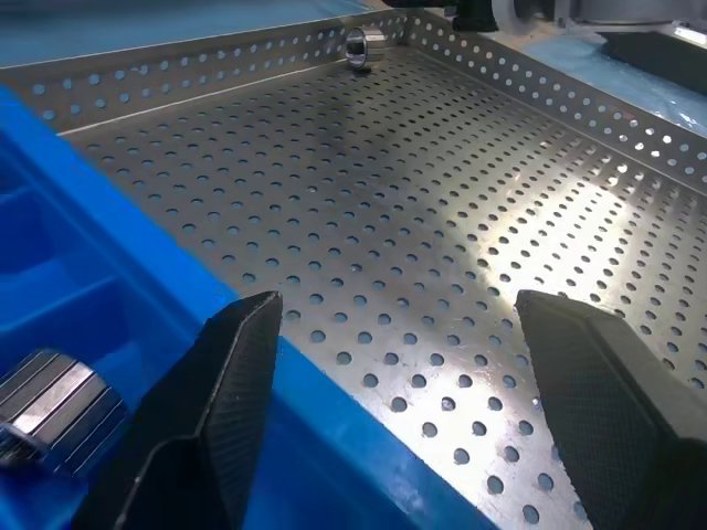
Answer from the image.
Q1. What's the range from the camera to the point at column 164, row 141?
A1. 258 mm

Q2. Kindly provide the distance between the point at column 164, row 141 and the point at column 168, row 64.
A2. 64 mm

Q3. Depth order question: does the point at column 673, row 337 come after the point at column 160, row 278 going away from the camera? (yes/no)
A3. yes

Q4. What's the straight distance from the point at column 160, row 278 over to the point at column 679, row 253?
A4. 327 mm

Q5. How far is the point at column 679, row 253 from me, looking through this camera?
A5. 295 mm

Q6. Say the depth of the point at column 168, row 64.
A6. 283 mm

